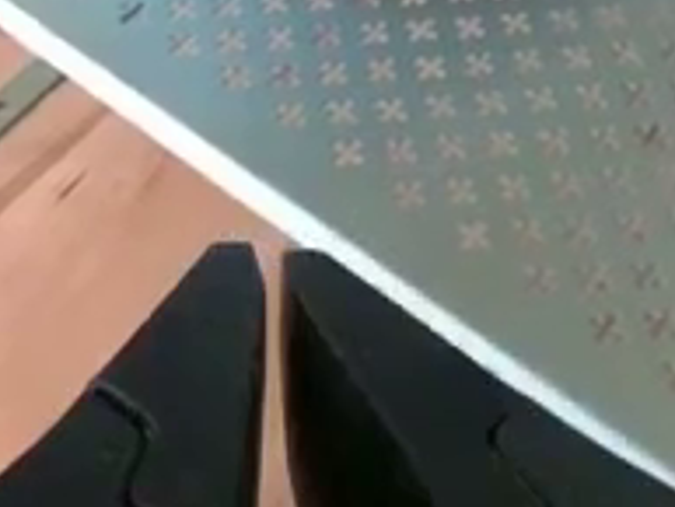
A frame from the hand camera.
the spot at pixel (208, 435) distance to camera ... 2.8 inches
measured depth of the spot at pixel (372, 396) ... 3.0 inches
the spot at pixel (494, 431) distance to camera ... 2.9 inches
